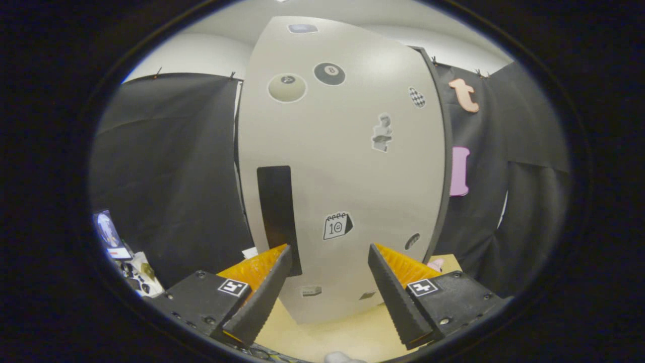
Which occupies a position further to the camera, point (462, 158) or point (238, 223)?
point (238, 223)

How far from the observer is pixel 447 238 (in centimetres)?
80.0

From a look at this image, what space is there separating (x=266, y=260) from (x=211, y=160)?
3.495ft

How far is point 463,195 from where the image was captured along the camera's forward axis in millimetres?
706

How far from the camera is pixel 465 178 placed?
0.683 meters

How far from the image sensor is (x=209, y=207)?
879mm

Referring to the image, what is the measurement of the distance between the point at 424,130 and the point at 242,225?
1.206 metres

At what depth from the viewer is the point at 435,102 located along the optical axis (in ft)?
0.785

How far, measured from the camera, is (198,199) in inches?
32.69

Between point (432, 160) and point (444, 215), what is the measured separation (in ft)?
0.517

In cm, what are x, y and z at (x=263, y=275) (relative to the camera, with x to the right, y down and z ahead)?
(-4.5, 7.1, 9.5)

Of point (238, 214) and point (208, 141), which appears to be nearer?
point (208, 141)

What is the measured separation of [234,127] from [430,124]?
116.8cm

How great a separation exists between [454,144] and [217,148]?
56.40 inches

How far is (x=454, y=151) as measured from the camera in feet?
2.204

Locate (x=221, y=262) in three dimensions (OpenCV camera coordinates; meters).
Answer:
(-0.789, 0.634, 0.923)

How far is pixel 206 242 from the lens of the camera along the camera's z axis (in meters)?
0.864

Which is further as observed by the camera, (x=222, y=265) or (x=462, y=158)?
(x=222, y=265)

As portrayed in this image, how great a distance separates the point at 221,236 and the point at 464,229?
1621 mm

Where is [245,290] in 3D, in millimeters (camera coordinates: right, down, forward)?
(-46, 66, 67)

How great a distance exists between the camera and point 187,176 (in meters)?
0.775

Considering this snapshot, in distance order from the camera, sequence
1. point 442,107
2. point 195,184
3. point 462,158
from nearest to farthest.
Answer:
point 442,107
point 462,158
point 195,184

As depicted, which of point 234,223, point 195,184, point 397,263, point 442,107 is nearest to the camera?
point 397,263
